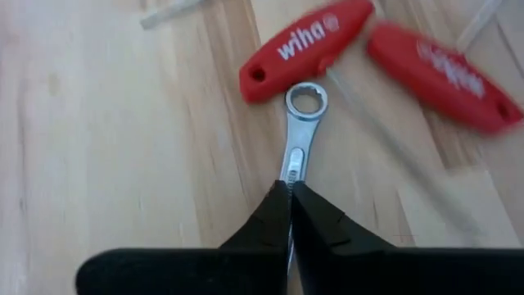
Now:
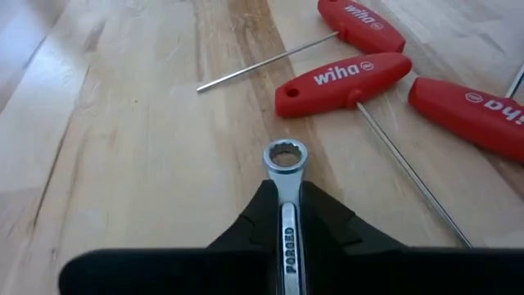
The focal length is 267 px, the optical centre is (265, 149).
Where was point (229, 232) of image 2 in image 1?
on the gripper
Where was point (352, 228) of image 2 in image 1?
on the gripper
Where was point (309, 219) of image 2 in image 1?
on the gripper
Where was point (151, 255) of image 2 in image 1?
on the gripper
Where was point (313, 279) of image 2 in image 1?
on the gripper
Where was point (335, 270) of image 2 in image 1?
on the gripper
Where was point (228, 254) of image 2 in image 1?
on the gripper
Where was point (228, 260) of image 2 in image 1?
on the gripper
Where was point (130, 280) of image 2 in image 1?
on the gripper
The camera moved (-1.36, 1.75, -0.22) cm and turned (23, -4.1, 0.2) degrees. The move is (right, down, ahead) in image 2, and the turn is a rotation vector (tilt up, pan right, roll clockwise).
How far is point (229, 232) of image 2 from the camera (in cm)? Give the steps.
Match in image 1: it moves with the camera, so can't triangulate
Estimated depth ~ 6.5 cm
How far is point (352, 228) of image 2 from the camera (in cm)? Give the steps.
Match in image 1: it moves with the camera, so can't triangulate
Estimated depth ~ 6.7 cm
